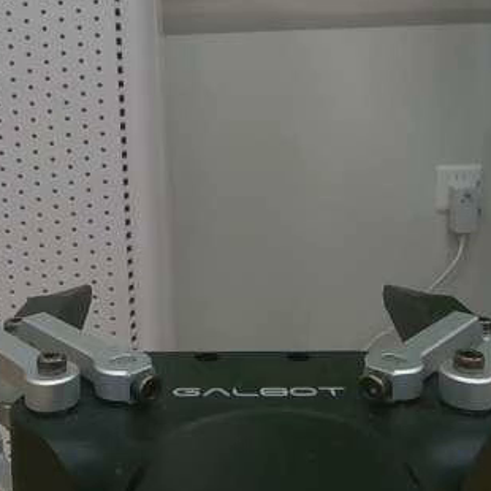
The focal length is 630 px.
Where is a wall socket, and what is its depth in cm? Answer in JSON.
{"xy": [452, 176], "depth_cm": 115.1}
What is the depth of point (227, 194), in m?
1.17
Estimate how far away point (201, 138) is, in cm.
115.4
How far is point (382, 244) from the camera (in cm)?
117.9
